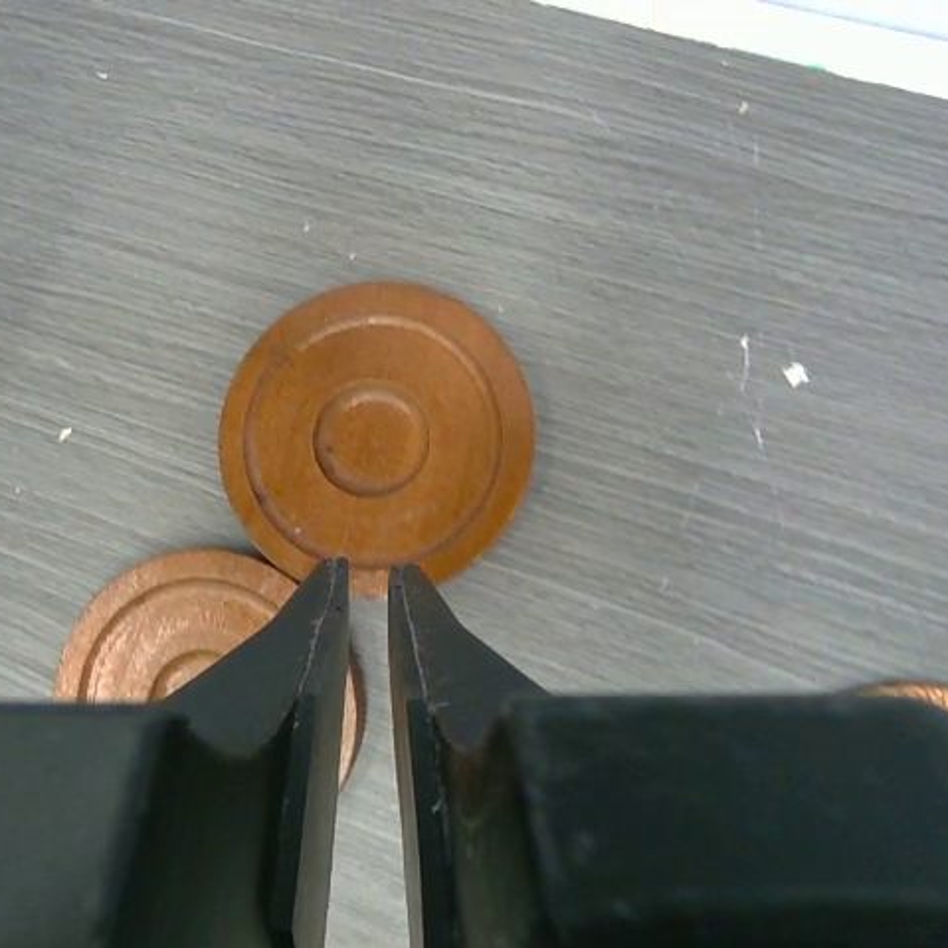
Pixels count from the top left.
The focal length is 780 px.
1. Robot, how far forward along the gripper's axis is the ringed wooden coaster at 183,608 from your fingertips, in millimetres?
58 mm
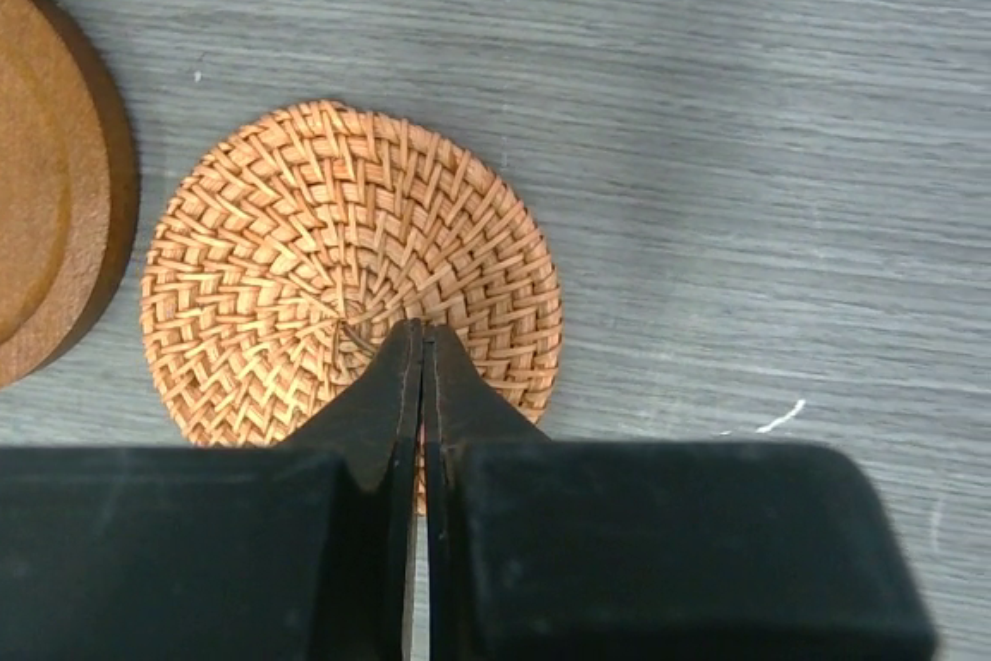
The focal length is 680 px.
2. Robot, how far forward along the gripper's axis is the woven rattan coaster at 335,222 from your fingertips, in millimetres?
20 mm
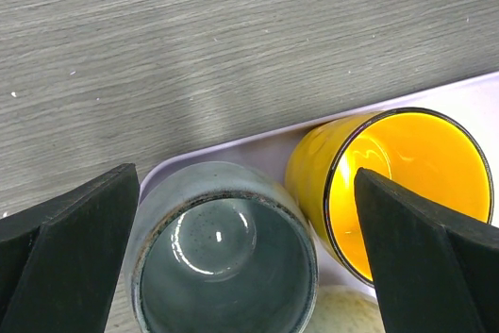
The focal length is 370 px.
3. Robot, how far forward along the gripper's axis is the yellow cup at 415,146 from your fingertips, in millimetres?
47 mm
